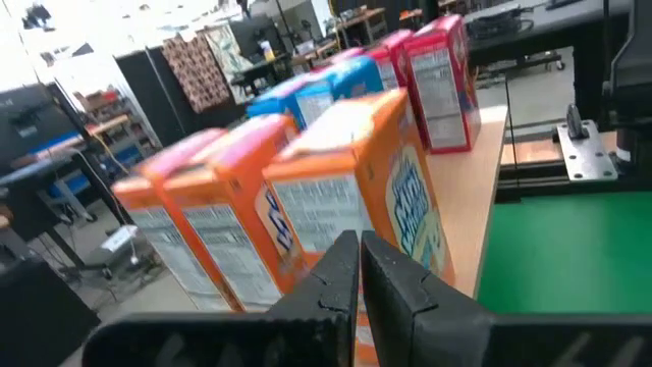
What depth does the camera see pixel (x=127, y=192) at? Use cm. Return JSON.
Answer: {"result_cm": 19.0}
What's the distance to pixel (x=631, y=161) from the camera position? Use cm. Return JSON.
Answer: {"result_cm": 40.8}
Quick check: how far is pixel (x=155, y=121) from pixel (x=128, y=246)? Use cm. Return JSON.
Answer: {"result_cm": 255.8}
Do you think pixel (x=568, y=256) or pixel (x=155, y=121) is closer to the camera? Return JSON.
Answer: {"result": "pixel (x=568, y=256)"}
Report the depth value at pixel (x=128, y=246). Use cm. Return JSON.
Answer: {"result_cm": 277.1}
